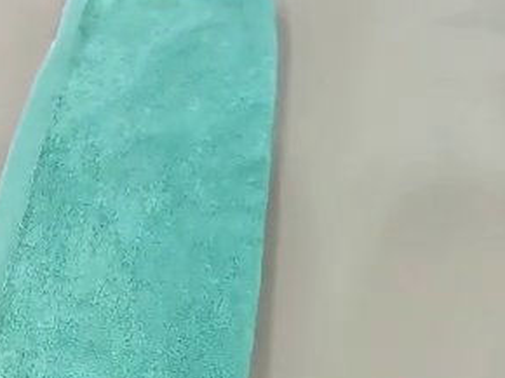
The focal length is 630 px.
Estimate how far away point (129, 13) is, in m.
0.50
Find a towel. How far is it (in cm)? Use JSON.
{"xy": [117, 284], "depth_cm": 38.5}
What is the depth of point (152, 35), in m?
0.48
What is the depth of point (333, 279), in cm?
38.8
